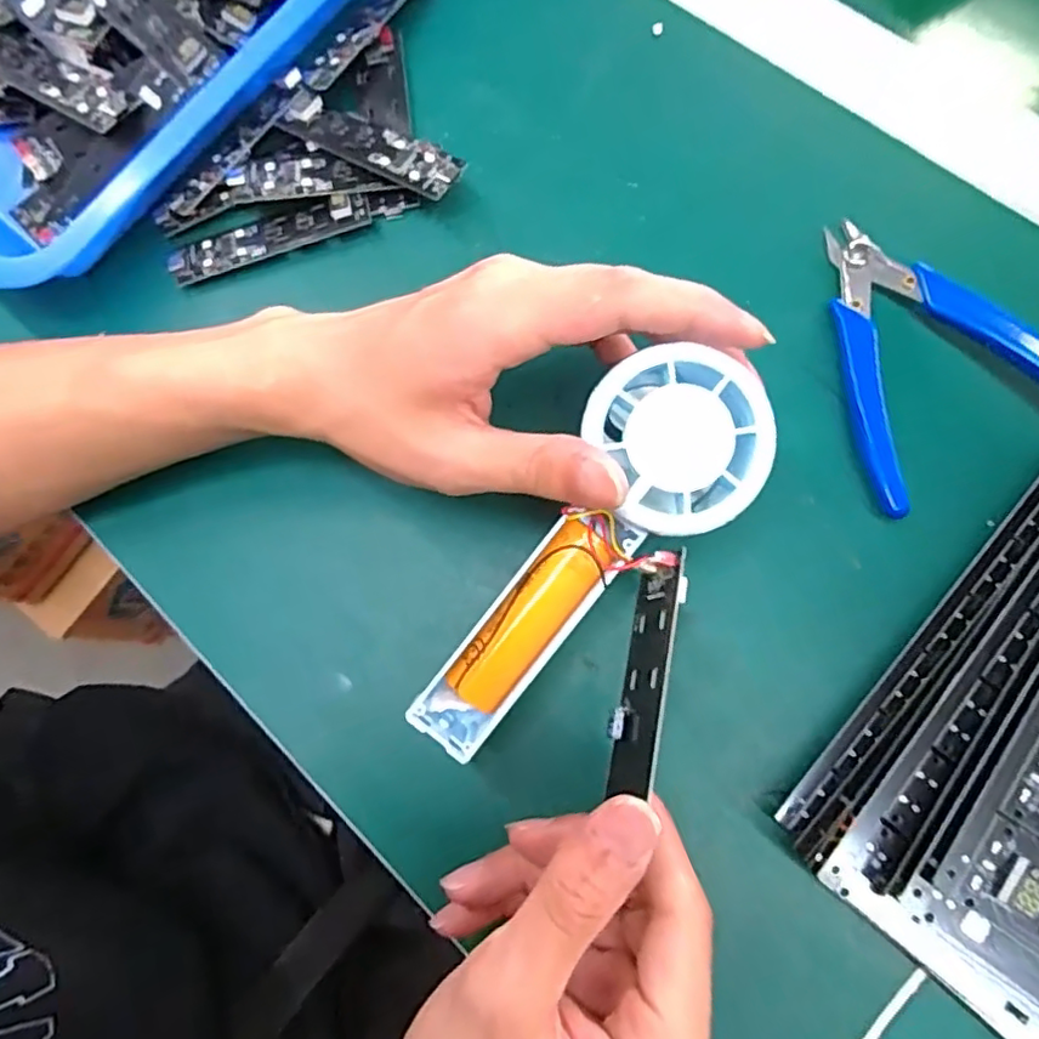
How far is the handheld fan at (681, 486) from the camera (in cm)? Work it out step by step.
Endpoints: (408, 723), (758, 373)
True size ~ 15.7 cm
Size in pixels = sqrt((758 - 408)**2 + (723 - 373)**2) = 495 px
Focal length ~ 700 px
Distance from the camera = focal length * true size / size in pixels = 700 * 15.7 / 495 = 22.2 cm
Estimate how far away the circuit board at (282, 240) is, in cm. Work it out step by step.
Endpoints: (167, 270), (368, 201)
True size ~ 9.3 cm
Size in pixels = sqrt((368 - 167)**2 + (270 - 201)**2) = 213 px
Distance from the camera = focal length * true size / size in pixels = 700 * 9.3 / 213 = 30.6 cm
